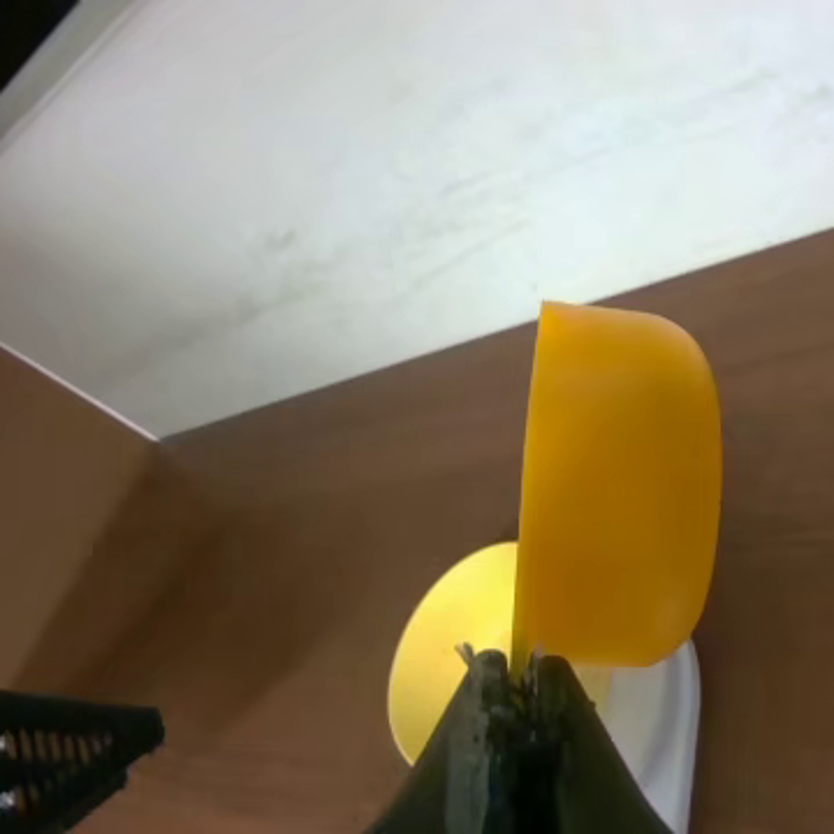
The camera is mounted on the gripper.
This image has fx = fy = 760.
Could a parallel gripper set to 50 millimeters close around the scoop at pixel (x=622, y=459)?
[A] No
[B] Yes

[B] Yes

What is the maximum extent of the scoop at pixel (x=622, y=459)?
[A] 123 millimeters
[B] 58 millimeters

[B] 58 millimeters

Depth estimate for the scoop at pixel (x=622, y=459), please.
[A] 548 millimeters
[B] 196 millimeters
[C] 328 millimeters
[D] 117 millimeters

[D] 117 millimeters

